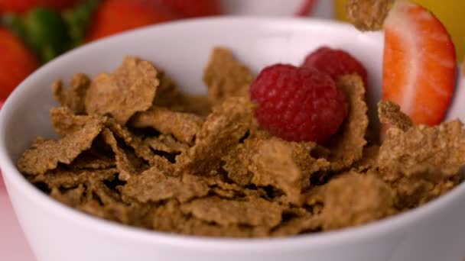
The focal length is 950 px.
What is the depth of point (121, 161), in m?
0.20
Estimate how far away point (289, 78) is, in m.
0.21
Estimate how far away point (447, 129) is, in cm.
19.1
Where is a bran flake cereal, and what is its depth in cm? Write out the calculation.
Position in the image: (351, 125)
Edge pixels: (344, 168), (358, 75)
Size in the image = sqrt((358 - 344)^2 + (168 - 75)^2) = 94 px
Real size ≈ 2.1 cm
Distance = focal length * real size / size in the image = 950 * 2.1 / 94 = 21.2 cm
